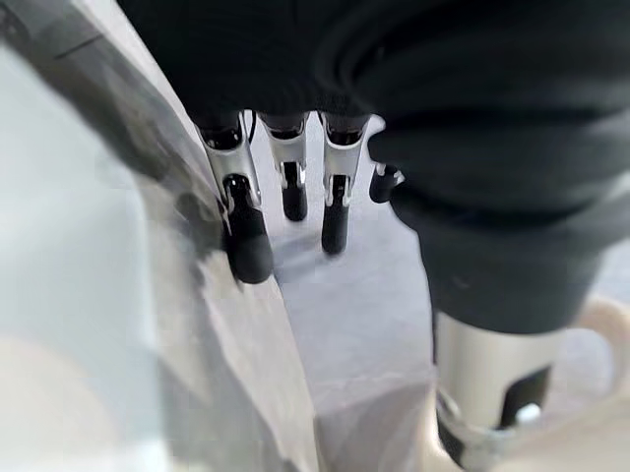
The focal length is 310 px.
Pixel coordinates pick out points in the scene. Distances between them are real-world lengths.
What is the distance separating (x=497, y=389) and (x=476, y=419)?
0.012m

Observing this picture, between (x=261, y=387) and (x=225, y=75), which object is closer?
(x=225, y=75)

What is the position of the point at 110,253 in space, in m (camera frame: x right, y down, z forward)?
(-0.034, 0.000, 0.050)

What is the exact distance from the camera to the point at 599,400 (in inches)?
3.05

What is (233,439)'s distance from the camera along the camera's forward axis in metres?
0.069

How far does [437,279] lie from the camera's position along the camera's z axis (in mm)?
65

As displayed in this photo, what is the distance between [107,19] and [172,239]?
0.181ft

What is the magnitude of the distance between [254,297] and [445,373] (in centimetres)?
6.9

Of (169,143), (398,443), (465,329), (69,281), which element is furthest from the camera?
(398,443)

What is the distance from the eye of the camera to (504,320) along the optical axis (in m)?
0.059

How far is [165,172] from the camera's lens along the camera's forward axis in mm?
77

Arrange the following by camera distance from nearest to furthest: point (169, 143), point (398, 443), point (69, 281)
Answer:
1. point (69, 281)
2. point (169, 143)
3. point (398, 443)

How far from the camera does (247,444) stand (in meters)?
0.075

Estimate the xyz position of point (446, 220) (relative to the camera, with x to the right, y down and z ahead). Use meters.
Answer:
(0.023, -0.006, 0.058)

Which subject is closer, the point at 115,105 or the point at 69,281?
the point at 69,281

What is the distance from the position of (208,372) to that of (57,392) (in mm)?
34

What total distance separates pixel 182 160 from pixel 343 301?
9.2 centimetres

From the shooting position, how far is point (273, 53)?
60 mm

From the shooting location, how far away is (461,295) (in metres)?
0.062

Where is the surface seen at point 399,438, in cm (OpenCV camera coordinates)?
(3.1, 7.4, 12.6)

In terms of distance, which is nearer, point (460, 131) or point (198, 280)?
point (460, 131)

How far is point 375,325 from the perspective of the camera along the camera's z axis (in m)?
0.142

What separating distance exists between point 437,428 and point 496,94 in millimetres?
74
